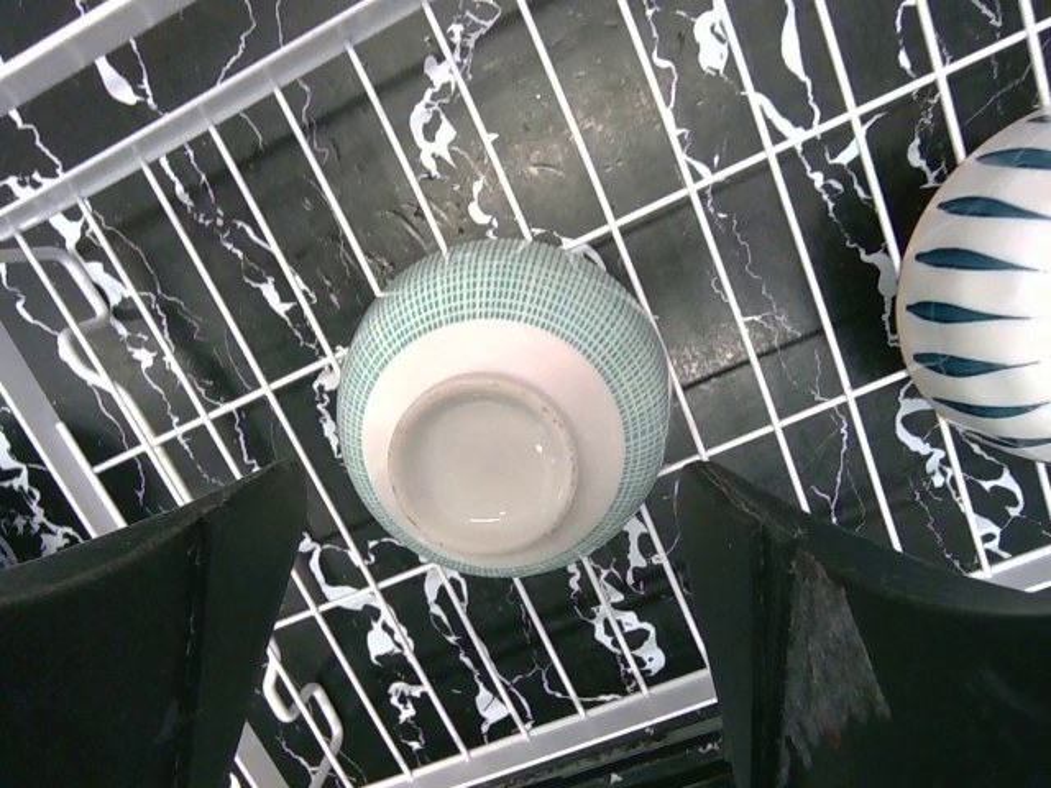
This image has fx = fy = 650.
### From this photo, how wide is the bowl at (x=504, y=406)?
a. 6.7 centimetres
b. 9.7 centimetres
b.

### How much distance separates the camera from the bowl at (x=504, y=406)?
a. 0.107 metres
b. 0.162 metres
b.

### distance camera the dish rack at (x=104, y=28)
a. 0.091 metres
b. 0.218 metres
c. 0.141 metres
c.

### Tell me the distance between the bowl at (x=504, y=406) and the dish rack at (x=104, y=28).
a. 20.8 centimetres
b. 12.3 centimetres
b.

